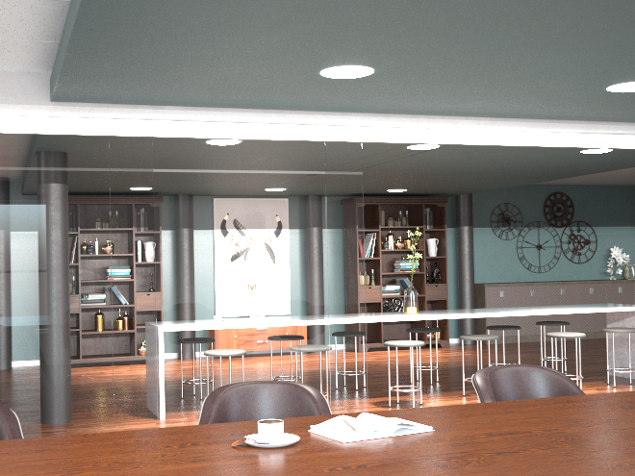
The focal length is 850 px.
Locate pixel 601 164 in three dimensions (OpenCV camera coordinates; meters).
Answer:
(2.70, -0.69, 8.30)

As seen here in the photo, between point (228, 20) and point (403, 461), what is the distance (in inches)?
69.7

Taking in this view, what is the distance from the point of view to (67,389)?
4501mm

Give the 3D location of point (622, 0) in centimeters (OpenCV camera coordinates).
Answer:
(104, -81, 299)

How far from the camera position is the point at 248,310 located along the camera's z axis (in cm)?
488

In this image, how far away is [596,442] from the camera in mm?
2119

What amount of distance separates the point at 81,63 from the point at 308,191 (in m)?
1.78

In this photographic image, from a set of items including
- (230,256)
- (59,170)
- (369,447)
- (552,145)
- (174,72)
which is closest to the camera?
(369,447)

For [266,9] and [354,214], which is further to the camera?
[354,214]

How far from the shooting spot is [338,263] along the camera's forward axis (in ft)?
16.7

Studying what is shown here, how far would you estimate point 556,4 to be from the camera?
3.00 metres

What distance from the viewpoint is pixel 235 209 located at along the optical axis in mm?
4869

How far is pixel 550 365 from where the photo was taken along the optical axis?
929cm

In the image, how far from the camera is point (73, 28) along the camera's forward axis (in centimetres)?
307

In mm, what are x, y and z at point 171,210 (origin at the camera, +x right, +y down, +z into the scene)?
(-816, -156, 4737)

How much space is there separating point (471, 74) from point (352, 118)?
1096mm

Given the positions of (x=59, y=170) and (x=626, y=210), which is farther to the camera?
(x=626, y=210)

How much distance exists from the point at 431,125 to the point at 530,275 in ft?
25.2

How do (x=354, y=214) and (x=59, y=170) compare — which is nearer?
(x=59, y=170)

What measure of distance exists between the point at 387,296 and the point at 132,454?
9.14m

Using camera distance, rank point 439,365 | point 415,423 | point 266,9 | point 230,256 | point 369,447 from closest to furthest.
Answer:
point 369,447, point 415,423, point 266,9, point 230,256, point 439,365

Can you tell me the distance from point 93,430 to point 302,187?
1806 millimetres

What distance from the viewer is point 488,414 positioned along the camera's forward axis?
2509mm
